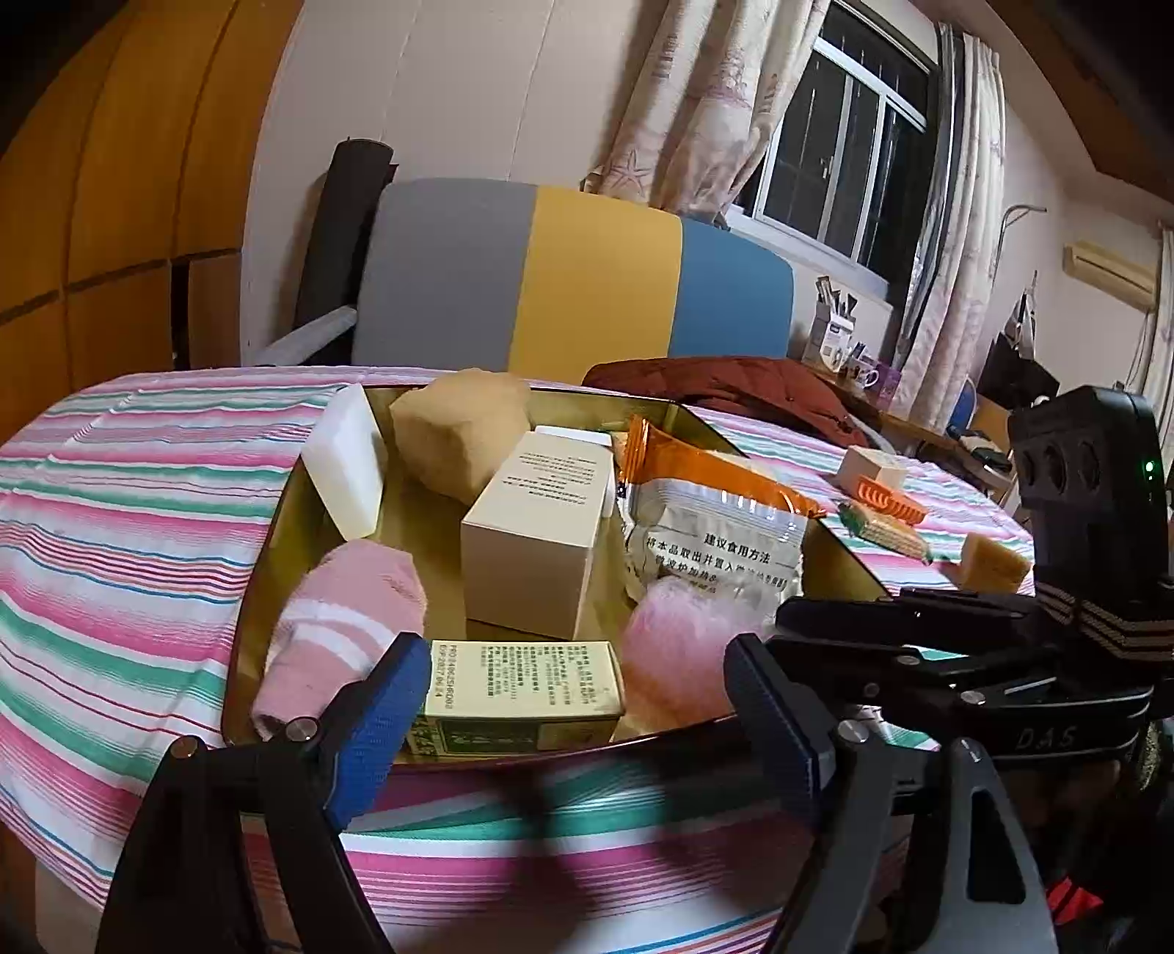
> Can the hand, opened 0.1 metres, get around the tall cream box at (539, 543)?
yes
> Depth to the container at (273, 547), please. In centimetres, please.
14.3 centimetres
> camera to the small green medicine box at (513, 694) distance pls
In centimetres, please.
12.9 centimetres
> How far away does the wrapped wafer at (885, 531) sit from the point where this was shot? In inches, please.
13.6 inches
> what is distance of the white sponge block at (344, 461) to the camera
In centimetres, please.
20.2 centimetres
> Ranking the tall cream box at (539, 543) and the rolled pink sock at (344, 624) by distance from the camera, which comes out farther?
the tall cream box
